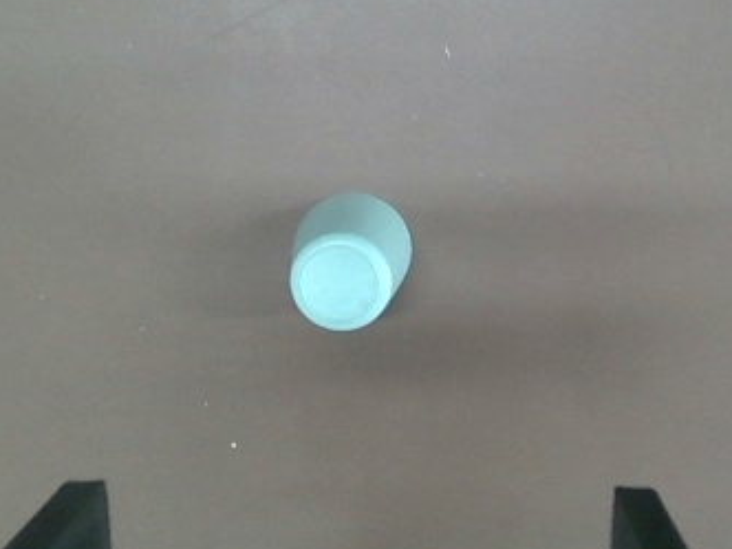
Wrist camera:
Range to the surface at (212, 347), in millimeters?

580

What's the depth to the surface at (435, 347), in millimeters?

569

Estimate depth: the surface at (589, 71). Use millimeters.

516

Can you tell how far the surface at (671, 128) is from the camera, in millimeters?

521

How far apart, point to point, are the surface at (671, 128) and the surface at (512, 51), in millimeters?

112

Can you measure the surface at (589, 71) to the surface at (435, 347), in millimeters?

204

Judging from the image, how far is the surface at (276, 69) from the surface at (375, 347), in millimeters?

191

